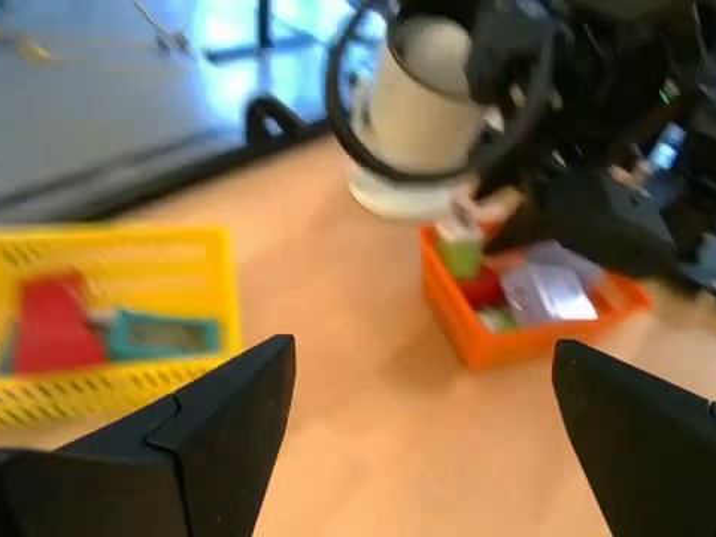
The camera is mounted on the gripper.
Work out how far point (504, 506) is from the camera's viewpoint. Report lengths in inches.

11.0 inches from the camera.

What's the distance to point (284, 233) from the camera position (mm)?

I'd say 427 millimeters.

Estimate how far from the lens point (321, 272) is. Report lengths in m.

Maybe 0.400 meters.

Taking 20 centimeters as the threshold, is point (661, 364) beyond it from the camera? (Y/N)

Y

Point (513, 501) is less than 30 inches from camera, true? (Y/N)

Y

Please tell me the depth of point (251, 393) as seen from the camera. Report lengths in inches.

The depth is 3.2 inches.

